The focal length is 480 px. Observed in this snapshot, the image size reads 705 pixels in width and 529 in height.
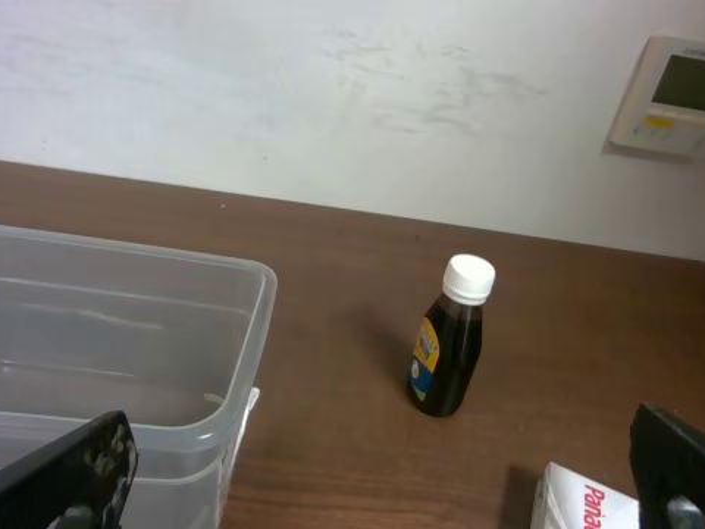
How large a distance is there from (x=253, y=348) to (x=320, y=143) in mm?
426

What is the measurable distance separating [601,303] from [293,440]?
0.398 meters

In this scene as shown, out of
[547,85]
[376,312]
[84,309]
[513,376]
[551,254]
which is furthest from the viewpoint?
[551,254]

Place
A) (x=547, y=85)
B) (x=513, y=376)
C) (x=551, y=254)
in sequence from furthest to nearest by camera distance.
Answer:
(x=551, y=254)
(x=547, y=85)
(x=513, y=376)

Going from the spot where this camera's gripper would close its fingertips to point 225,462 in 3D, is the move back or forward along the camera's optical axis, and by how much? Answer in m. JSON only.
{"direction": "forward", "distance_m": 0.112}

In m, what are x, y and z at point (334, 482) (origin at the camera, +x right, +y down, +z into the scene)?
(-0.010, 0.127, 0.277)

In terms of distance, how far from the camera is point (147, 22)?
53.0 cm

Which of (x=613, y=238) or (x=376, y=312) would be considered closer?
(x=376, y=312)

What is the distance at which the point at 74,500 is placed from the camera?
71 millimetres

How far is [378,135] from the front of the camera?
596mm

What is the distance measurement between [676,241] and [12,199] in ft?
2.817

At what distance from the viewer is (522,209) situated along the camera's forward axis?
64.9cm

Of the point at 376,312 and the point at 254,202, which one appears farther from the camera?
the point at 254,202

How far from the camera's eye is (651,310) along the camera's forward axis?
53.5 centimetres

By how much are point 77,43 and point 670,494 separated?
654mm

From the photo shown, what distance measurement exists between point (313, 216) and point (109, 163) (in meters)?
0.267

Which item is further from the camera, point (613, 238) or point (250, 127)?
point (613, 238)

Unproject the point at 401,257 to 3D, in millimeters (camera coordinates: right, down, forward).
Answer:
(57, -8, 545)

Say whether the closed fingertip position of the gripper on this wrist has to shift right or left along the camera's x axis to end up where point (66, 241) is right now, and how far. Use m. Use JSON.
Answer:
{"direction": "left", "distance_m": 0.165}

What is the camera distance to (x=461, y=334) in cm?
30.4

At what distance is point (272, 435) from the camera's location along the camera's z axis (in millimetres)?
299

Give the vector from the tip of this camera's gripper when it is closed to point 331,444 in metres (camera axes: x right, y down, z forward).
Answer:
(-0.015, 0.079, 0.206)

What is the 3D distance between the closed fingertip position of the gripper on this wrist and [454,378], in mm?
236

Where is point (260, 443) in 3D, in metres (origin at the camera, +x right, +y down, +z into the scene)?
(-0.056, 0.109, 0.293)

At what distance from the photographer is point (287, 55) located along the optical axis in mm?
548

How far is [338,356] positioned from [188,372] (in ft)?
0.374

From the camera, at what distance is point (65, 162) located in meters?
0.606
